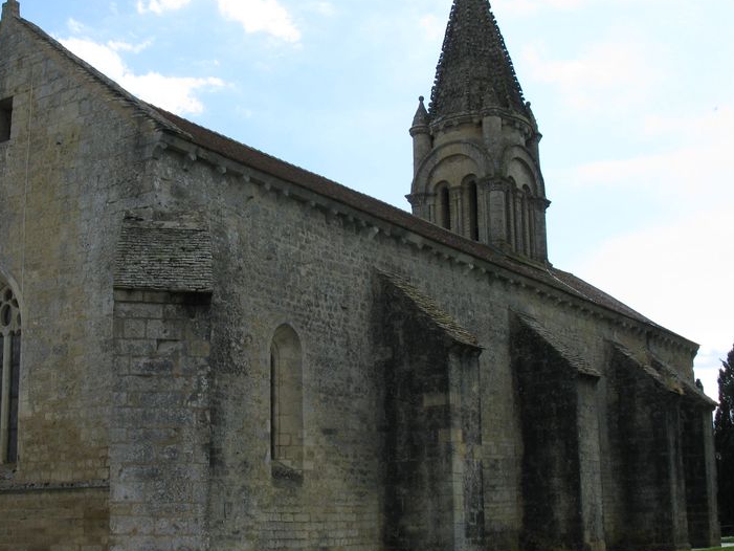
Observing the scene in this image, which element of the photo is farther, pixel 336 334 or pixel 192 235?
pixel 336 334

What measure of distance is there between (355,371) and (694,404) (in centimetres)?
1655

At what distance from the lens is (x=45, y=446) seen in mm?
16456

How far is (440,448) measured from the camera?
2000 cm

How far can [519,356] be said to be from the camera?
86.2ft

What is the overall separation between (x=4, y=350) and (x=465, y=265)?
1113 cm

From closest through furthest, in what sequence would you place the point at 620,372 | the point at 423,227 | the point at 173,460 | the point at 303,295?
the point at 173,460 < the point at 303,295 < the point at 423,227 < the point at 620,372

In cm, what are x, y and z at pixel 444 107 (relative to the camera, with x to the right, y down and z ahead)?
(269, -586, 3661)

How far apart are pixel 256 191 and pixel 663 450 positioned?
16.9 m

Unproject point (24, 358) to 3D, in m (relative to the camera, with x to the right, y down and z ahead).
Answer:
(-5.72, 1.39, 17.11)

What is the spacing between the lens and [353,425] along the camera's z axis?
20192mm

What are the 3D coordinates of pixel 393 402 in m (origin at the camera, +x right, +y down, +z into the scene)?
(0.51, 2.53, 20.81)

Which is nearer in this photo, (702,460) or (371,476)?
(371,476)

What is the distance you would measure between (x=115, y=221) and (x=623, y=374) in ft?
63.2

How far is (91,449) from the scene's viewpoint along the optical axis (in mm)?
15874

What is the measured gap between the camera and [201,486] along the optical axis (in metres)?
13.5

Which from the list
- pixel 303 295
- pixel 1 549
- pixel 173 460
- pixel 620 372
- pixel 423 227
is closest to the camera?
pixel 173 460

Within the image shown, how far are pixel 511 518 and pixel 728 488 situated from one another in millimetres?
19566

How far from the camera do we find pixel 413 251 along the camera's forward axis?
22.9m

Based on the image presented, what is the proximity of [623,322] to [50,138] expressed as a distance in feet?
69.5

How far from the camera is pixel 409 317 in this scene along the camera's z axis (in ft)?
68.5

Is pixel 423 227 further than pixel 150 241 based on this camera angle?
Yes

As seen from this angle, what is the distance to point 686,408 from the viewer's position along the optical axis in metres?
33.4
